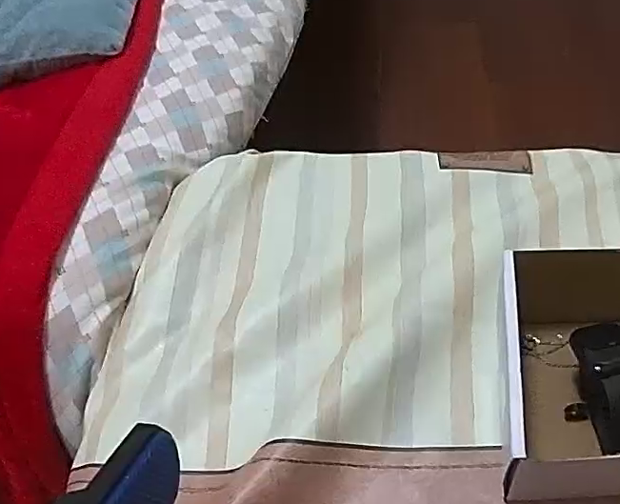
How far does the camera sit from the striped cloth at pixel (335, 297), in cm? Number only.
38.2

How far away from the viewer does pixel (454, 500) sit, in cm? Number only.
28.5

